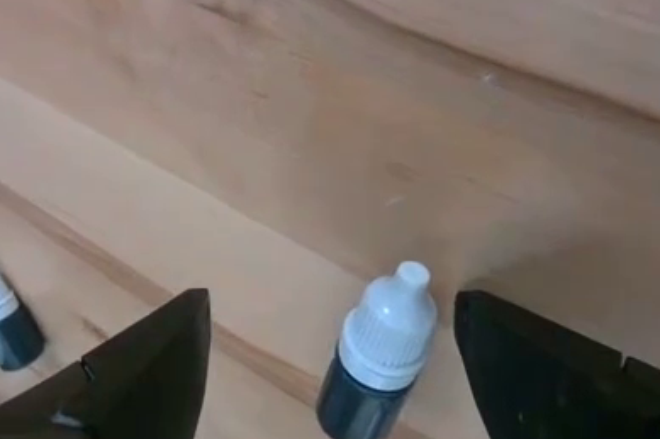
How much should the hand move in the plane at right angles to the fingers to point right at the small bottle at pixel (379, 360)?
Right: 0.006 m, then down: 0.007 m.
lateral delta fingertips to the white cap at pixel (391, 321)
Right: 0.008 m.
